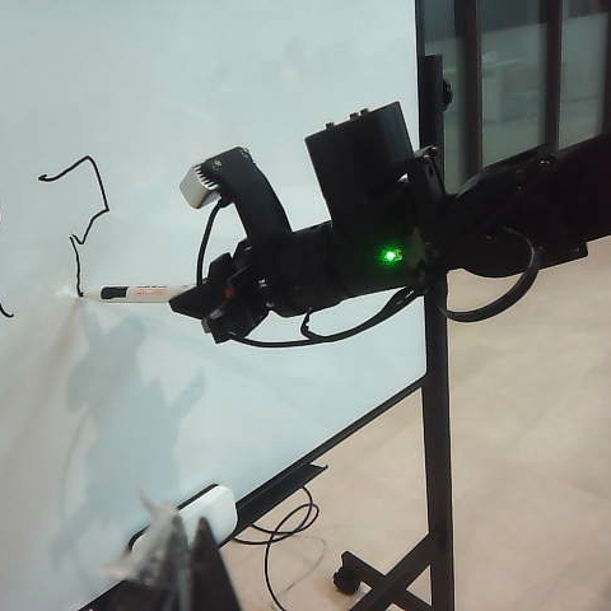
How far is the white marker pen from where the picture was taken, in millimetres? Use a full sentence. The white marker pen has a depth from the camera of 512 mm.
In this picture, the white marker pen is left of the gripper or right? Use a full sentence. In this image, the white marker pen sits on the gripper's left.
